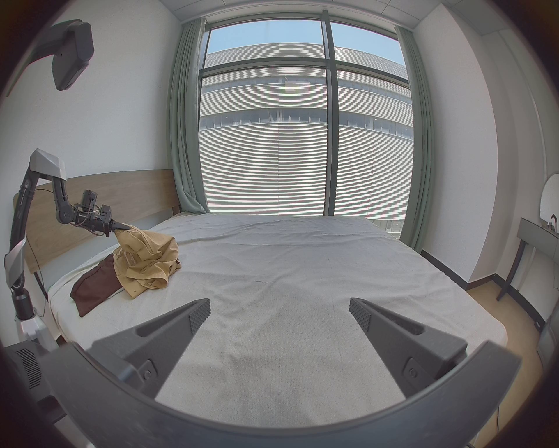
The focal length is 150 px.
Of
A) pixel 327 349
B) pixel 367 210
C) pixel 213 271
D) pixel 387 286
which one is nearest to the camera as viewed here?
pixel 327 349

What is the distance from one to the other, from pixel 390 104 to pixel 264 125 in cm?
138.4

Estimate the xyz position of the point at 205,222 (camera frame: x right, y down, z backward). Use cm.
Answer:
(-61.3, -1.2, -118.7)

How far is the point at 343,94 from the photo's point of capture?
112.4cm

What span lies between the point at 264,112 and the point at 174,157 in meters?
0.993

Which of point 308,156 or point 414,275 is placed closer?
point 414,275

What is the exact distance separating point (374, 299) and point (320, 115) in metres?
1.608

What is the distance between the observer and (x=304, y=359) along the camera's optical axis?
25.6cm

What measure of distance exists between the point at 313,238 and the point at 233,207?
38.58 inches

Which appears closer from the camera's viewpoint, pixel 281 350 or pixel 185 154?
pixel 281 350

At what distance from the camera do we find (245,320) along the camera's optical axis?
363 millimetres

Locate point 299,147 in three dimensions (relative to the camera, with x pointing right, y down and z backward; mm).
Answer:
(200, -758, -1391)

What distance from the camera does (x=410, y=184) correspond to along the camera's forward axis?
4.041 ft

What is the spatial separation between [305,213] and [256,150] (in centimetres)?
81.6

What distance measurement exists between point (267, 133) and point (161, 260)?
1.378 metres

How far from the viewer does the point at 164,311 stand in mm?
354

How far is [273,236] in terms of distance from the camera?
0.938 metres

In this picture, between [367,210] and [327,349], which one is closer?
[327,349]

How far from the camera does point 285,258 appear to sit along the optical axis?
68.3 cm

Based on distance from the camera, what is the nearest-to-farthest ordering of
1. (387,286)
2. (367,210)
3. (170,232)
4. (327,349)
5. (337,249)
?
(327,349) → (387,286) → (337,249) → (170,232) → (367,210)

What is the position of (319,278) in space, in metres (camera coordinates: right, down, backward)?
(0.150, 0.204, -0.533)

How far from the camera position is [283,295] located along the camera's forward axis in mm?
456

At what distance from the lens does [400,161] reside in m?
1.250
